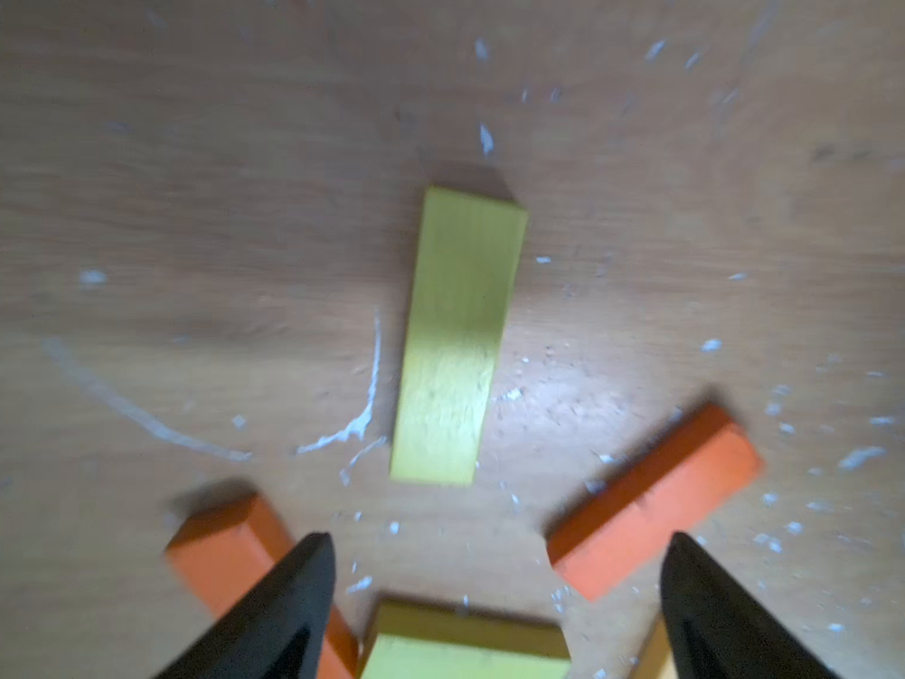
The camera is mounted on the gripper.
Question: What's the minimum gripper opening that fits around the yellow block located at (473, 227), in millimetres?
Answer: 28 mm.

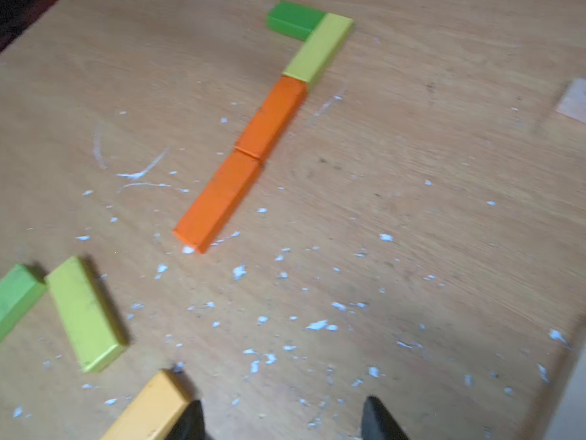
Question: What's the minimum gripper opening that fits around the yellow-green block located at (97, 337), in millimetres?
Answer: 36 mm.

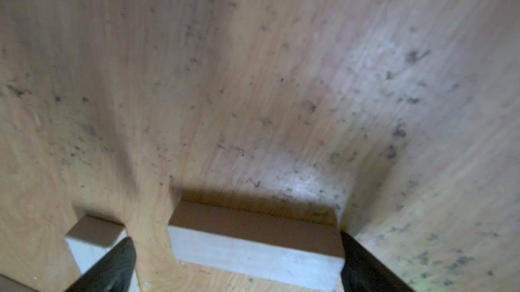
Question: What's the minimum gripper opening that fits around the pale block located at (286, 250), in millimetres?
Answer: 26 mm.

